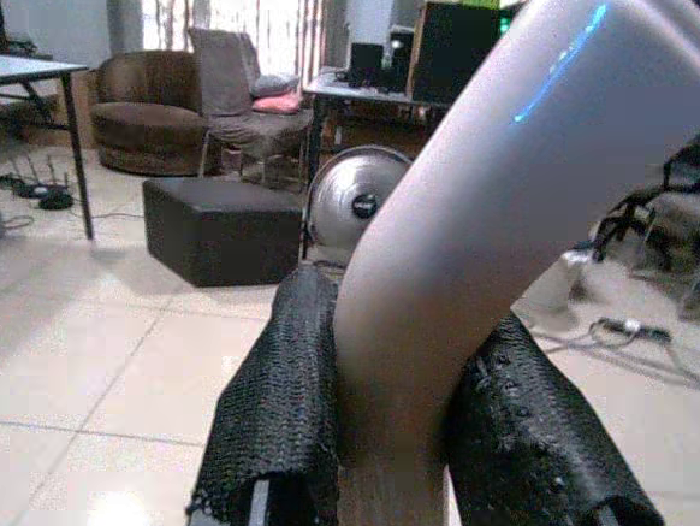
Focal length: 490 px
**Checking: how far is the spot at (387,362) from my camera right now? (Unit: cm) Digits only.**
6.7

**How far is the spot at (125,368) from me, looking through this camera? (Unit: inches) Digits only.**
46.5

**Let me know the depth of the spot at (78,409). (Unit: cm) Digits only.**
105.0

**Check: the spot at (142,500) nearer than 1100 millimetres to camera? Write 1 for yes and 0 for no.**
1

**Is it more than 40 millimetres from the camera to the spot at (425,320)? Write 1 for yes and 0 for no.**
1

